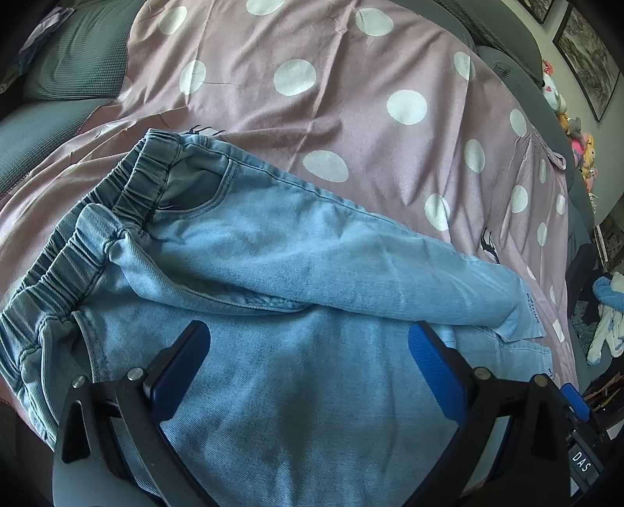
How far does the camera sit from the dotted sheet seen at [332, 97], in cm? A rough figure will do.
The depth is 33 centimetres.

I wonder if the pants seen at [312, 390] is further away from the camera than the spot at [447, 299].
no

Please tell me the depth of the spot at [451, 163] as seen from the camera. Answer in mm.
Its depth is about 339 millimetres.

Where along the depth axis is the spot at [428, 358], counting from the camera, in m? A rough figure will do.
Roughly 0.09 metres from the viewpoint.

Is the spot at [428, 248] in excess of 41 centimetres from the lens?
no

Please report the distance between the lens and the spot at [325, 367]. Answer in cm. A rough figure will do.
Close to 14 centimetres.

